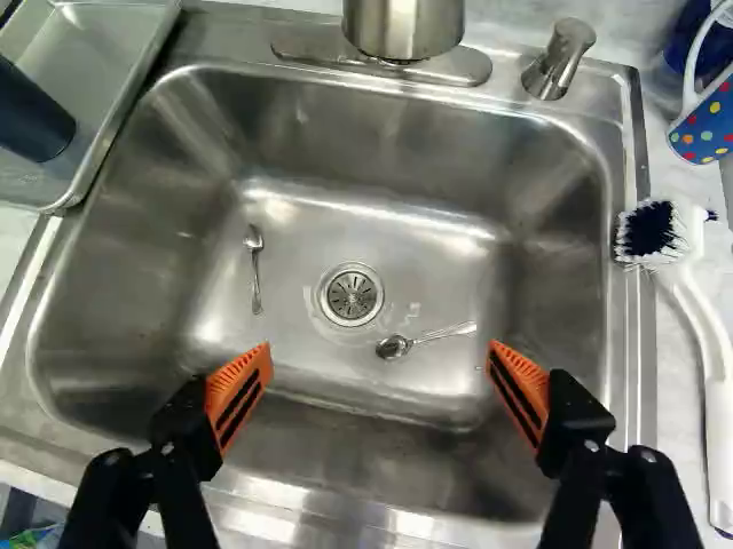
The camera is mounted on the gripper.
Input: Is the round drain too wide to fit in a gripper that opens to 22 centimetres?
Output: no
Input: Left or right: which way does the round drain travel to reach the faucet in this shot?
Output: right
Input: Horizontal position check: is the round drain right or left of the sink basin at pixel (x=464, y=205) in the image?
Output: left
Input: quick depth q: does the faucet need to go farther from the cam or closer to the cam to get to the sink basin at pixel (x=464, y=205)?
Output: farther
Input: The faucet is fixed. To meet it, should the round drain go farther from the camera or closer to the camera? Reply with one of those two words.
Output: closer
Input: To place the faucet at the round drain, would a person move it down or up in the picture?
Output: down
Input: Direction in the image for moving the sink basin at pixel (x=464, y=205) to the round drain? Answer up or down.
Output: down
